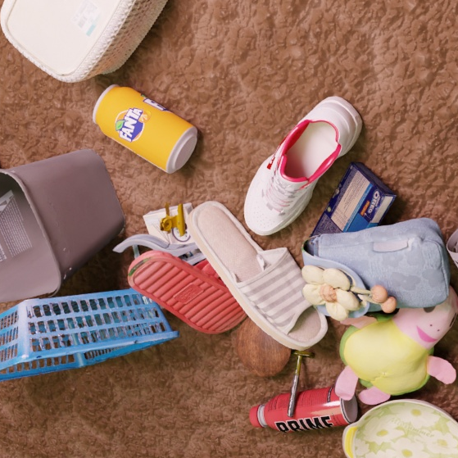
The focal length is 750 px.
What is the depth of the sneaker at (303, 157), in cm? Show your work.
Edges: (348, 101), (250, 229)
Actual span across the line of sight ≈ 22.2 cm
Apparent span = √((348 − 250)² + (229 − 101)²) = 161 px
Depth = focal length × actual span / apparent span = 750 × 22.2 / 161 = 103.4 cm
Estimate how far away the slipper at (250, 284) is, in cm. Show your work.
Edges: (209, 201), (313, 346)
Actual span across the line of sight ≈ 26.5 cm
Apparent span = √((313 − 209)² + (346 − 201)²) = 178 px
Depth = focal length × actual span / apparent span = 750 × 26.5 / 178 = 111.7 cm
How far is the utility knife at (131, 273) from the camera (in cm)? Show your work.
Edges: (133, 247), (146, 304)
Actual span across the line of sight ≈ 9.8 cm
Apparent span = √((146 − 133)² + (304 − 247)²) = 58 px
Depth = focal length × actual span / apparent span = 750 × 9.8 / 58 = 126.7 cm
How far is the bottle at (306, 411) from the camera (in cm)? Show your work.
Edges: (249, 416), (358, 404)
Actual span across the line of sight ≈ 17.7 cm
Apparent span = √((358 − 249)² + (416 − 404)²) = 110 px
Depth = focal length × actual span / apparent span = 750 × 17.7 / 110 = 120.7 cm
